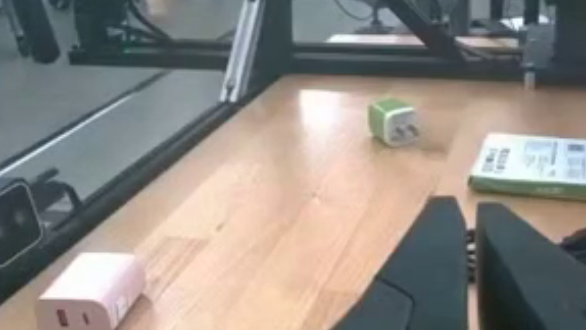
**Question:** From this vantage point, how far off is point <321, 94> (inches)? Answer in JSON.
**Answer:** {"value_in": 29.0}

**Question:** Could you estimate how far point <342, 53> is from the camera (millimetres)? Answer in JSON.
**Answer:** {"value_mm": 816}

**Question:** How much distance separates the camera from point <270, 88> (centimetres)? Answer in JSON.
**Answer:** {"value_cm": 77.7}

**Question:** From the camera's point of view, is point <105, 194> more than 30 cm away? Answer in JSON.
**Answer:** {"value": true}

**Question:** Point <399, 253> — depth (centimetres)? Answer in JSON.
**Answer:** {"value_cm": 8.2}

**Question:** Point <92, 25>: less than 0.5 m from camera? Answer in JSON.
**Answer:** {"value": false}

